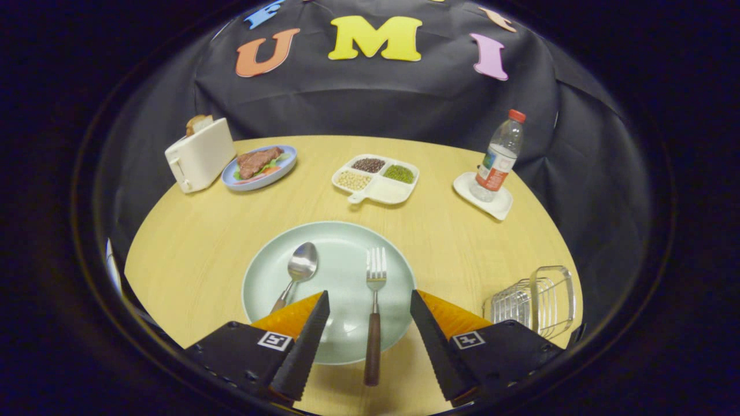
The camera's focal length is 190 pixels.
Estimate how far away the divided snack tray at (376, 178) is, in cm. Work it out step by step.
True size ≈ 17.6 cm
Opposite edges: (332, 178), (417, 180)
Apparent size = √((417 - 332)² + (180 - 178)²) = 85 px
Distance = focal length × true size / apparent size = 190 × 17.6 / 85 = 39.3 cm
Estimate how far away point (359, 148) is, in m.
0.520
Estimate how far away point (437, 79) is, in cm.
49.4
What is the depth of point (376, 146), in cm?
53.5
